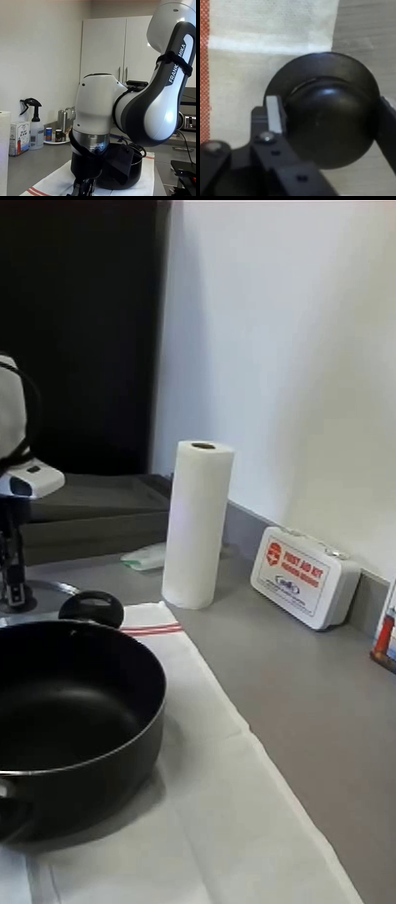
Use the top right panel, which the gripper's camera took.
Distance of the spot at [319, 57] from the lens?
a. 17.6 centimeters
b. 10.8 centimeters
a. 17.6 centimeters

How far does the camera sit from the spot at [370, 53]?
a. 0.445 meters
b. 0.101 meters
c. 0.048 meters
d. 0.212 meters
d. 0.212 meters

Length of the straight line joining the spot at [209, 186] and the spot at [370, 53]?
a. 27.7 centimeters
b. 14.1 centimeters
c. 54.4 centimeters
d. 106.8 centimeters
b. 14.1 centimeters

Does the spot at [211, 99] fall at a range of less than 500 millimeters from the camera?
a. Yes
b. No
a. Yes

